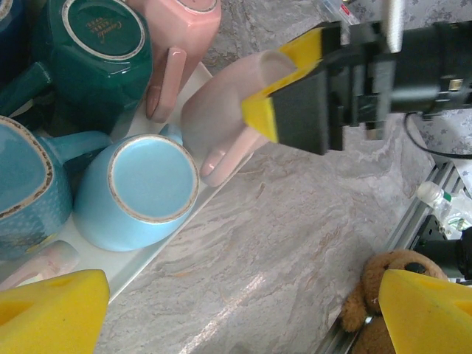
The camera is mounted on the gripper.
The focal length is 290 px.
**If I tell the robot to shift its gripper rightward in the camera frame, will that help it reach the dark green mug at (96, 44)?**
no

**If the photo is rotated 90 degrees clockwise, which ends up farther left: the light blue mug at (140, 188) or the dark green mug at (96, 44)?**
the light blue mug

